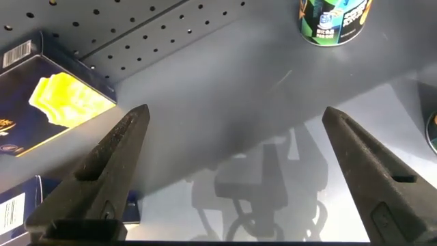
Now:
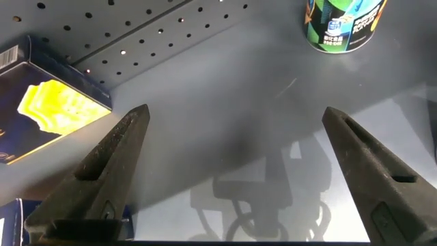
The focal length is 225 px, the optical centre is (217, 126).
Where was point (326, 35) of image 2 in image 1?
[318, 28]
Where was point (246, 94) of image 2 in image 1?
[245, 86]
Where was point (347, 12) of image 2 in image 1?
[337, 6]
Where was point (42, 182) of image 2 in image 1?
[50, 172]
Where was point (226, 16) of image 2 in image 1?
[225, 13]
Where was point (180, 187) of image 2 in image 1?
[183, 173]
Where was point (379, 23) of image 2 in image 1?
[369, 17]
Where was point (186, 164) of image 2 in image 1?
[188, 151]
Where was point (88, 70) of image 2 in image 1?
[93, 67]
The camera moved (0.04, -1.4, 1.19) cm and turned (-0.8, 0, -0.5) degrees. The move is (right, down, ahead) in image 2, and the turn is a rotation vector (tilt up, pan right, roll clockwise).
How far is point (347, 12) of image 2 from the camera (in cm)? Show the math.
Match in image 1: (337, 6)
Lens distortion: small
With the camera's turn undone = (337, 6) rotated by (0.8, 0, 0.5) degrees = (339, 3)
Parallax in y = 3 - 12 = -9 px, too small to triangulate
Estimated depth ~ 17.9 cm
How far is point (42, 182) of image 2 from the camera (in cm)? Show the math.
Match in image 1: (50, 172)
Lens distortion: small
With the camera's turn undone = (50, 172) rotated by (0.8, 0, 0.5) degrees = (50, 167)
Parallax in y = 167 - 182 = -15 px
Pixels from centre = 167 - 126 = 41 px
Depth = (focal length * move down - pixels from centre * move ahead) / parallax = (225 * (-1.4) - 41 * 1.19) / (-15) = (-315 - 48.79) / (-15) = -363.79 / (-15) = 24.3 cm
